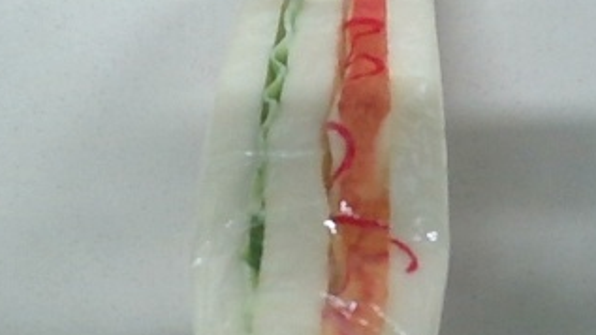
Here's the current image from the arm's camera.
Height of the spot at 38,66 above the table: 0 mm.
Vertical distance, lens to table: 229 mm.
